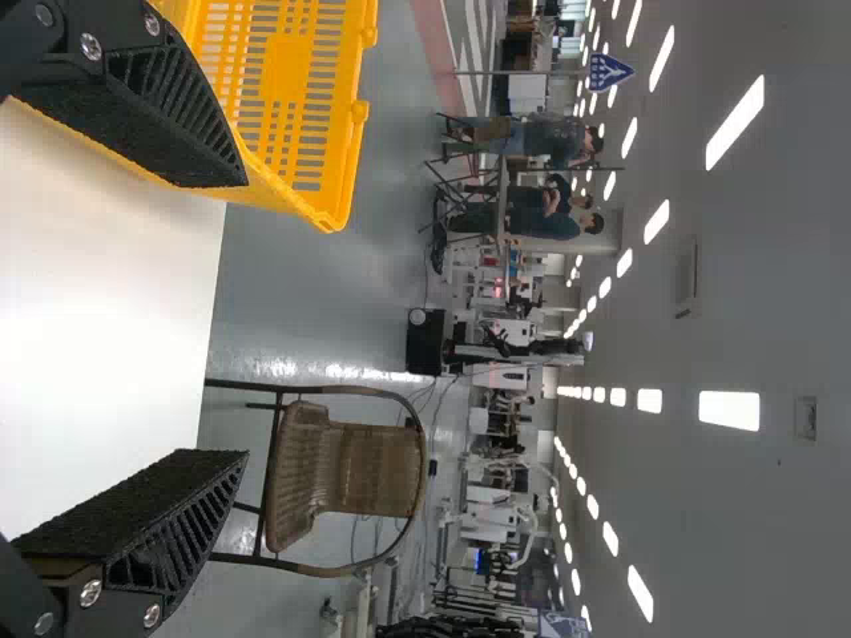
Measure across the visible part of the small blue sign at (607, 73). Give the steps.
Actual size ≈ 42.5 cm
Endpoints: (589, 71), (628, 77)
Apparent size = √((628 − 589)² + (77 − 71)²) = 39 px
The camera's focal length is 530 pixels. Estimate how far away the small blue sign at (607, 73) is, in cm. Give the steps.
Depth = focal length × actual size ÷ apparent size = 530 × 42.5 ÷ 39 = 577.6 cm
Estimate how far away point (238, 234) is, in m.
1.934
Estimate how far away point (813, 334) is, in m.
3.071
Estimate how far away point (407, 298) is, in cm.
451.9
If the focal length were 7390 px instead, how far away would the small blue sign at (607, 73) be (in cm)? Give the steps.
Depth = focal length × actual size ÷ apparent size = 7390 × 42.5 ÷ 39 = 8053.2 cm
